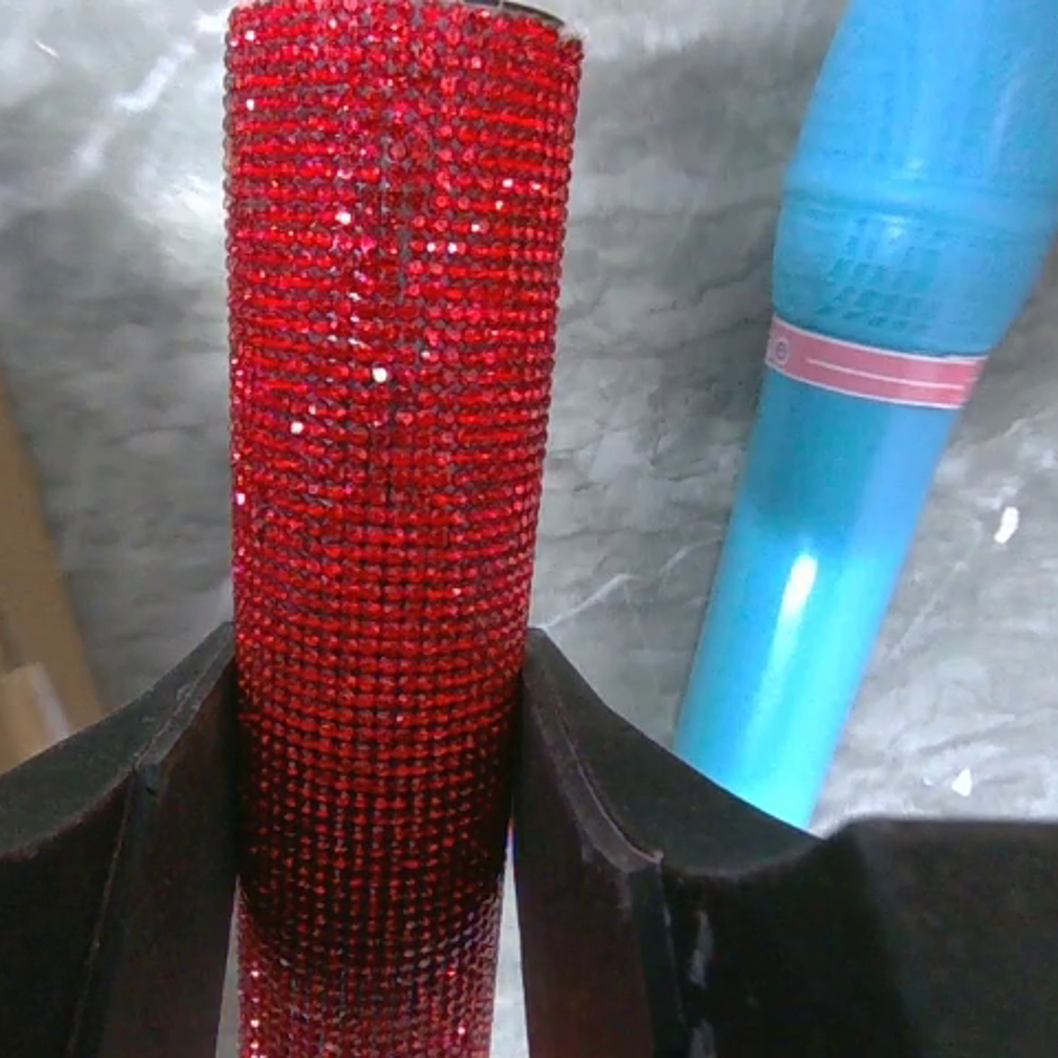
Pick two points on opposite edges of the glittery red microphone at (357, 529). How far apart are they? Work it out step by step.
Real size ≈ 3.5 cm
Opposite edges: (232, 529), (536, 529)
Size in the image = 536 − 232 = 304 px
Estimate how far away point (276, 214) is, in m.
0.097
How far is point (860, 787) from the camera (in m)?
0.235
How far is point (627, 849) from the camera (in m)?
0.066
